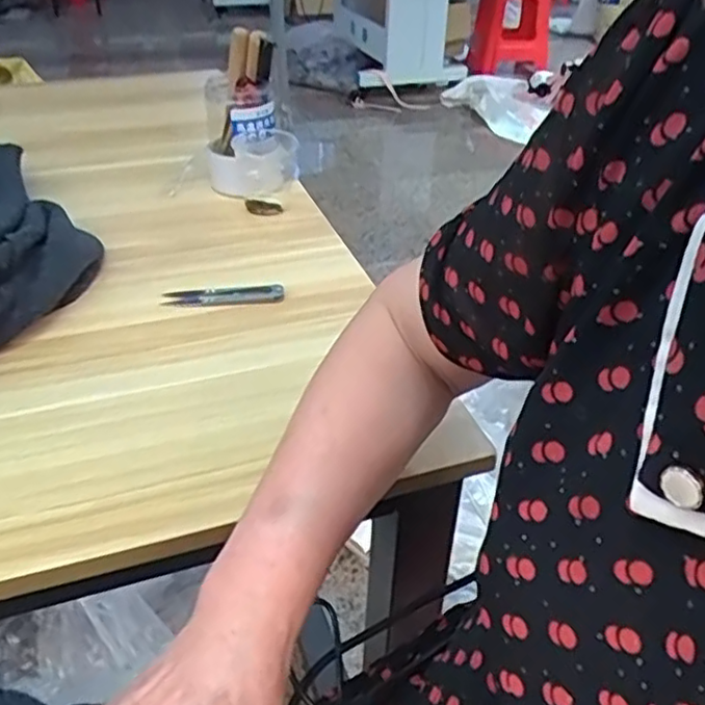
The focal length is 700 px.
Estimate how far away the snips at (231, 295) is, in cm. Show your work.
Edge pixels: (164, 301), (285, 293)
Physical size ≈ 10.5 cm
Size in the image = √((285 - 164)² + (301 - 293)²) = 121 px
Distance from the camera = focal length × physical size / size in the image = 700 × 10.5 / 121 = 60.7 cm
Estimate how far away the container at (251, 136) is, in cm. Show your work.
Edge pixels: (248, 84), (248, 198)
Physical size ≈ 12.6 cm
Size in the image = 198 - 84 = 114 px
Distance from the camera = focal length × physical size / size in the image = 700 × 12.6 / 114 = 77.4 cm
